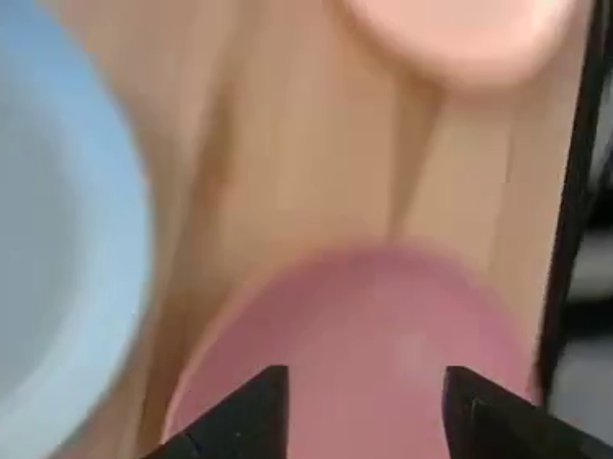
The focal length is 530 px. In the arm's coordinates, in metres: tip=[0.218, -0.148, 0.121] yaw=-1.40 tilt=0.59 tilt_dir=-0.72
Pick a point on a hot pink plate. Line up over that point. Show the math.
Hot pink plate: at (375, 316)
Spot straight below the gripper: (208, 346)
Offset right in the picture ~ 0.092 m
Offset up in the picture ~ 0.011 m
Picture right, in the arm's axes = (cos(yaw), sin(yaw)) = (cos(-1.40), sin(-1.40)) = (0.170, -0.985)
Picture up, in the arm's axes = (-sin(yaw), cos(yaw)) = (0.985, 0.170)
Move = offset right * picture right + offset up * picture up = 0.092 * (0.170, -0.985) + 0.011 * (0.985, 0.170) = (0.026, -0.089) m
New position = tip + move = (0.218, -0.148) + (0.026, -0.089) = (0.244, -0.237) m
Length of the move = sqrt(0.026**2 + (-0.089)**2) = 0.093 m
Lined up to begin with (within 0.02 m)? 0.093 >= 0.02, so no
